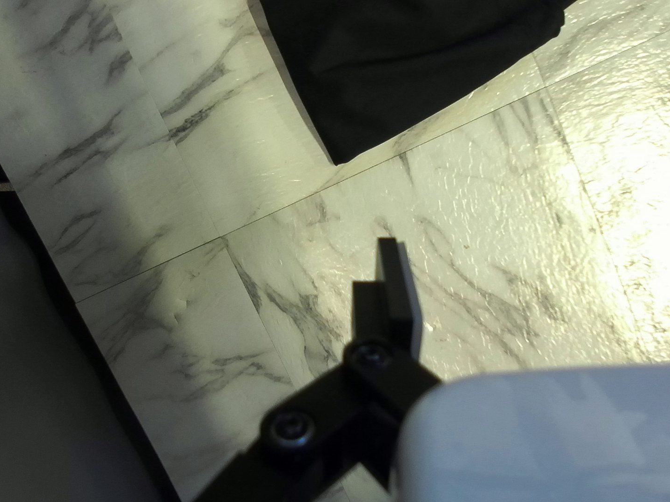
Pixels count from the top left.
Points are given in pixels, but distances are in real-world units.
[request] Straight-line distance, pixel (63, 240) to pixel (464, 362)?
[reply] Around 0.383 meters.
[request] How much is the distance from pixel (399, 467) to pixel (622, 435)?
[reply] The distance is about 0.032 meters.
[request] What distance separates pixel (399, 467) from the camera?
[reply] The depth is 0.075 meters.
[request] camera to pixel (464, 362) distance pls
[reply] About 0.461 meters.
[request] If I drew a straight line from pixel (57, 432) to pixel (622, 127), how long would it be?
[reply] Around 0.541 meters.
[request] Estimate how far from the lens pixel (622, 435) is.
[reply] Estimated at 0.071 meters.
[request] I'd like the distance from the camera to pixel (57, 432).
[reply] Maybe 0.434 meters.
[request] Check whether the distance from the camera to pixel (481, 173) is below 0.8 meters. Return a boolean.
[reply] True
